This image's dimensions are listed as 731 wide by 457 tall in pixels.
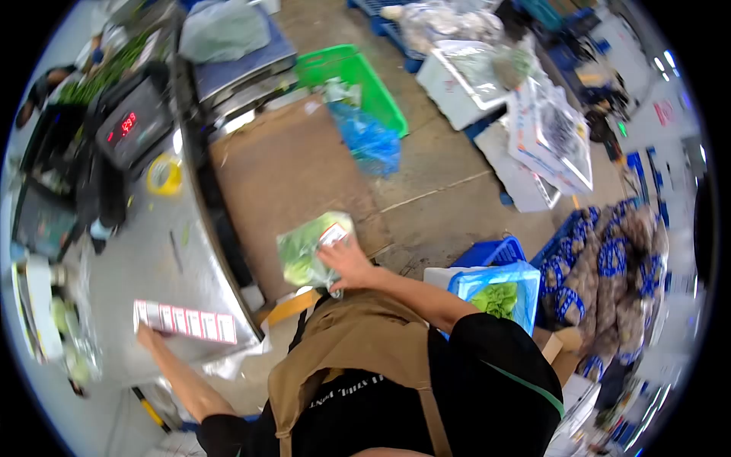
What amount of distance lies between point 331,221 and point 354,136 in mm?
716

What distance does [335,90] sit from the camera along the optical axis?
1.238m

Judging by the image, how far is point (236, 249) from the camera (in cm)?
106.3

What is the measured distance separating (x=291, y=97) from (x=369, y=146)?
0.398 metres

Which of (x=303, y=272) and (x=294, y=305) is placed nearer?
(x=303, y=272)

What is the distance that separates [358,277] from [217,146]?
0.650 m

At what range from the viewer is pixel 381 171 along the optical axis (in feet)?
3.489

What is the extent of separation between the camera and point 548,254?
4.450 ft

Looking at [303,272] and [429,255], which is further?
[429,255]

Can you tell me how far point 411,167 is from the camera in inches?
54.70

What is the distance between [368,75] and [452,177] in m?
0.821

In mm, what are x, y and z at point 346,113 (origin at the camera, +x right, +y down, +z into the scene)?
(-58, -701, 1268)

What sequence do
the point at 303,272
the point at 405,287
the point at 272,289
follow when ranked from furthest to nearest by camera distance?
the point at 272,289 → the point at 303,272 → the point at 405,287

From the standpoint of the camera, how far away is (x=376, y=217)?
2.401 ft

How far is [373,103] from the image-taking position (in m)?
1.172

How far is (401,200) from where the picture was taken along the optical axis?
139.4 cm

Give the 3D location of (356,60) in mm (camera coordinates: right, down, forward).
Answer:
(4, -959, 1066)

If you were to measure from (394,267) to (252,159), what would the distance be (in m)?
0.943

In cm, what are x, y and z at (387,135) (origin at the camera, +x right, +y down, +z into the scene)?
(14.8, -44.5, 101.7)

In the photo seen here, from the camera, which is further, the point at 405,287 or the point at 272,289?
the point at 272,289

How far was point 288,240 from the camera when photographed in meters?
0.611

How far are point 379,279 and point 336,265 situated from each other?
0.111 m

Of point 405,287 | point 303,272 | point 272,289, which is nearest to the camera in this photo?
point 405,287
